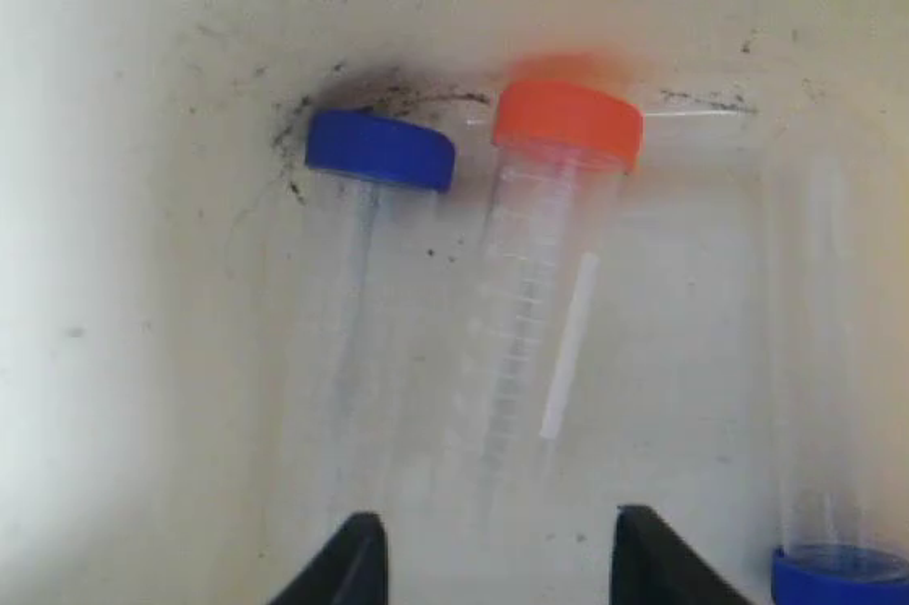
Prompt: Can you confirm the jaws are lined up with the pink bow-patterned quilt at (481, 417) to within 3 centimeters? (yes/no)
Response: The camera can't see the pink bow-patterned quilt from here.

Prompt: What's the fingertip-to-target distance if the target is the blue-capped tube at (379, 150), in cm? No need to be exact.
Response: 11 centimeters

